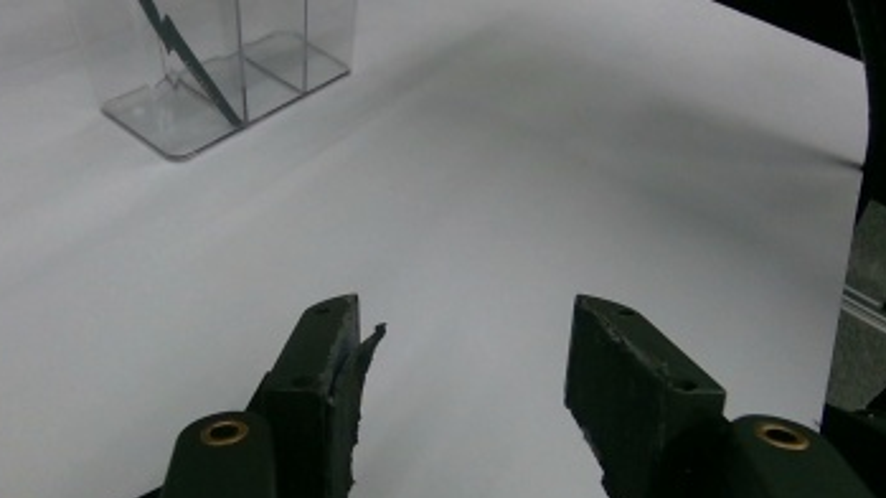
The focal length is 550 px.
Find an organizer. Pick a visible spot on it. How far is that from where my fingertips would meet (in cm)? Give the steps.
Where the fingertips would meet: pixel (465, 341), depth: about 11.4 cm
Organizer: pixel (199, 64), depth: about 23.1 cm
Ahead = object depth - fingertip depth = 23.1 - 11.4 = 11.7 cm
Right of the fingertips: about -10.2 cm
Down from the fingertips: about -10.9 cm
Total distance = sqrt(ahead^2 + right^2 + down^2) = sqrt(11.7^2 + (-10.2)^2 + (-10.9)^2) = 19.0 cm
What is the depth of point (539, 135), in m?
0.317
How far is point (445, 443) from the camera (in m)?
0.195
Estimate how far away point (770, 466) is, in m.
0.062
